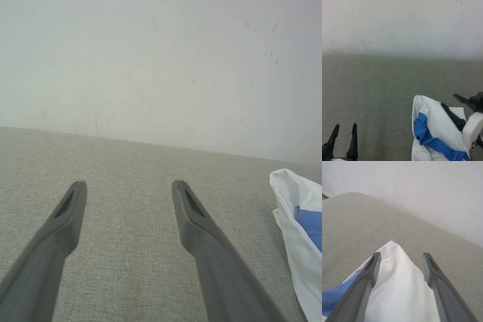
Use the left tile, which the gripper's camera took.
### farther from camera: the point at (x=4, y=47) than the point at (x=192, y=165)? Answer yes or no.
Yes

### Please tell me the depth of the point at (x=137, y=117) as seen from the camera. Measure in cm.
Looks like 63.0 centimeters.

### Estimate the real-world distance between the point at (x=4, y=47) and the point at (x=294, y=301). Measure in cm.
It's about 75.6 centimeters.

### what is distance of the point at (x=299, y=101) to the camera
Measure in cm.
62.1 centimeters or so.

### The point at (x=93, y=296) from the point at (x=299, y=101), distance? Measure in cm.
It's about 67.5 centimeters.

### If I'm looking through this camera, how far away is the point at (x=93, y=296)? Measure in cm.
About 18.3 centimeters from the camera.

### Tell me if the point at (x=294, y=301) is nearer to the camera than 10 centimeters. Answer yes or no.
No

